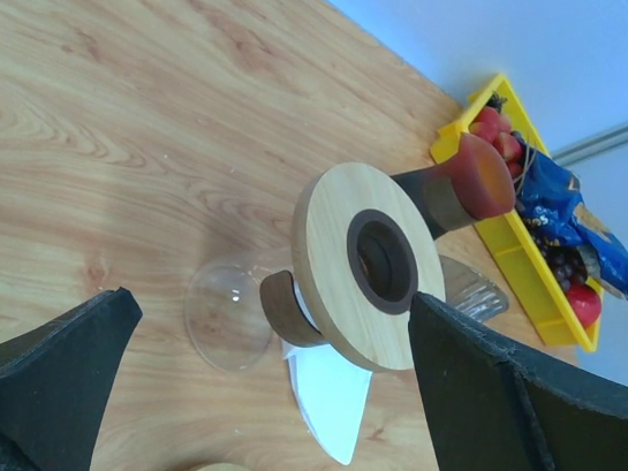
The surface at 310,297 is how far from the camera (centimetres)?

24.2 cm

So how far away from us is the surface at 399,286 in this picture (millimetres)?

293 mm

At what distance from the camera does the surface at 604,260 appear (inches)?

26.5 in

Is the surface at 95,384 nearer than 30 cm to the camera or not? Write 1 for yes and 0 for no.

1

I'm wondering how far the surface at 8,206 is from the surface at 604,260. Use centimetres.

68.0 cm

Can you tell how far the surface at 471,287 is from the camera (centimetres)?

48.4 cm

